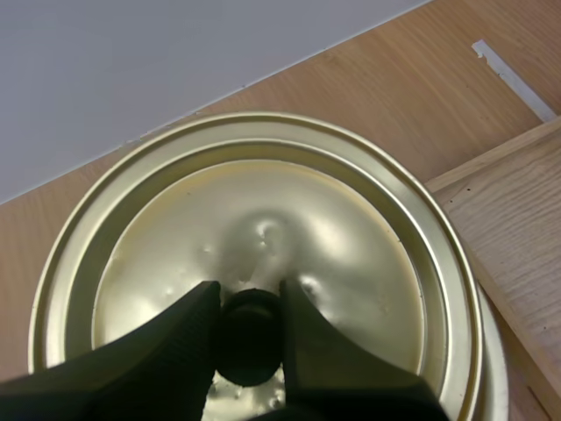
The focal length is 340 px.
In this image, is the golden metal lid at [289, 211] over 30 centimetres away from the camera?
nope

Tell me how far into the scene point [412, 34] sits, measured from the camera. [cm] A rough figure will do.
29

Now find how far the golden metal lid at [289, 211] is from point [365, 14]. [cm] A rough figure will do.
23

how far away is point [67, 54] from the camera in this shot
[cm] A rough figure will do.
27

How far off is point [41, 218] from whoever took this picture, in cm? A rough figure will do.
26

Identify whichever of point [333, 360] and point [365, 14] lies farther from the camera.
point [365, 14]

